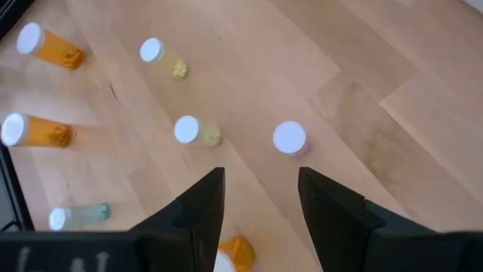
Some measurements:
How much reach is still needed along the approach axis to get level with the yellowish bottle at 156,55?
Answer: Roughly 17.4 centimetres.
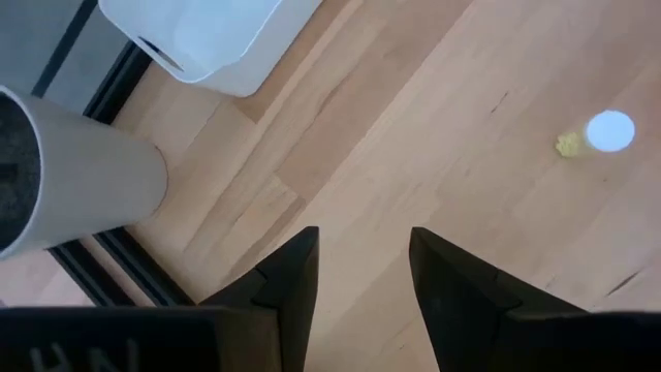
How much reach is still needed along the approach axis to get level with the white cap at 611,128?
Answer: Roughly 11.9 centimetres.
